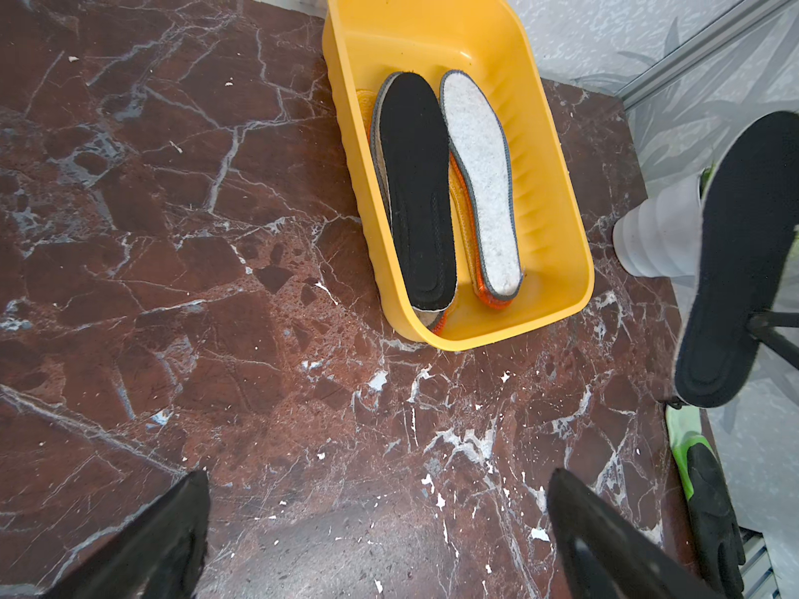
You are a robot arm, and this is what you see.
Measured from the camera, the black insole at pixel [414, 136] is 34.0 cm away.
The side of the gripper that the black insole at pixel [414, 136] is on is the right.
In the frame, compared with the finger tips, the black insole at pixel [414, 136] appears higher.
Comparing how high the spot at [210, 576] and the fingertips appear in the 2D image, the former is lower.
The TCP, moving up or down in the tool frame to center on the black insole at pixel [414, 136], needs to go 7.1 cm up.
